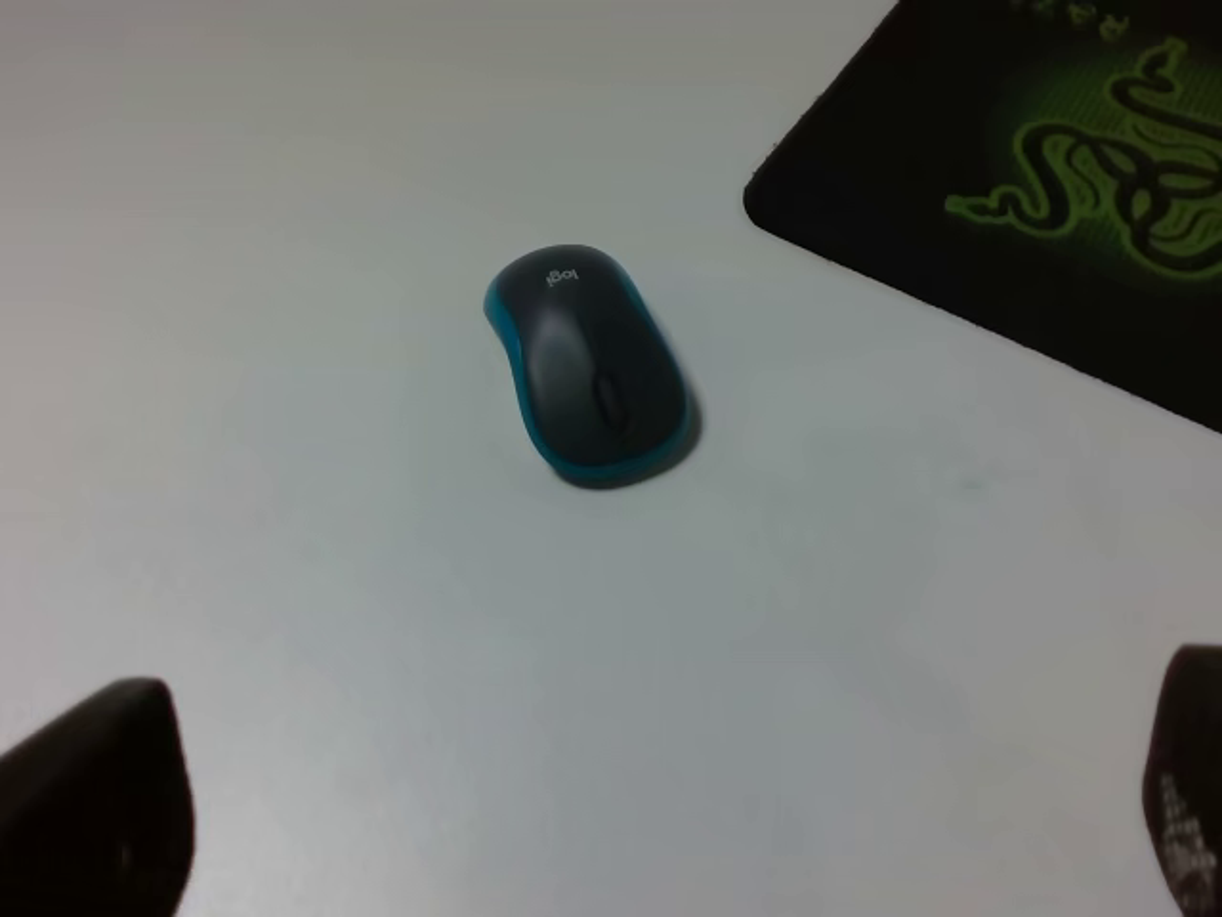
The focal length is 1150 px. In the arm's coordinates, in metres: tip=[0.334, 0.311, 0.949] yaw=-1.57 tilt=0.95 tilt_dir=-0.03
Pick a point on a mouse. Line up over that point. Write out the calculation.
Mouse: at (587, 365)
Spot straight below the gripper: below the picture
Error right in the picture ≈ -0.005 m
Error up in the picture ≈ 0.193 m
Picture right, in the arm's axes = (cos(yaw), sin(yaw)) = (cos(-1.57), sin(-1.57)) = (0.001, -1.000)
Picture up, in the arm's axes = (-sin(yaw), cos(yaw)) = (1.000, 0.001)
Move = error right × picture right + error up × picture up = -0.005 × (0.001, -1.000) + 0.193 × (1.000, 0.001) = (0.193, 0.005) m
Target = tip + move = (0.334, 0.311) + (0.193, 0.005) = (0.527, 0.316) m
Length of the move = √(0.193² + 0.005²) = 0.193 m
Lined up to begin with (within 0.02 m)? 0.193 ≥ 0.02, so no
